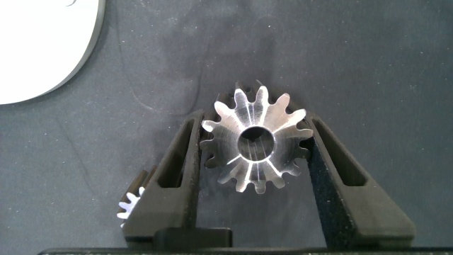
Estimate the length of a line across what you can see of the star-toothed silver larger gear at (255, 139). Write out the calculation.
Physical size ≈ 4.3 cm
Edges: (252, 182), (261, 85)
Size in the image = √((261 - 252)² + (182 - 85)²) = 97 px
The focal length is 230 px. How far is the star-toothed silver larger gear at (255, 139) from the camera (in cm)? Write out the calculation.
Depth = focal length · physical size / size in the image = 230 · 4.3 / 97 = 10.2 cm
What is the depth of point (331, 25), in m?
0.122
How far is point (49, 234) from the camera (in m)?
0.164
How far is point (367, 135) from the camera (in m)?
0.143
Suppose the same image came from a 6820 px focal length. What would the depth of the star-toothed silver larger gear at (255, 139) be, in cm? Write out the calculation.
Depth = focal length · physical size / size in the image = 6820 · 4.3 / 97 = 302.3 cm
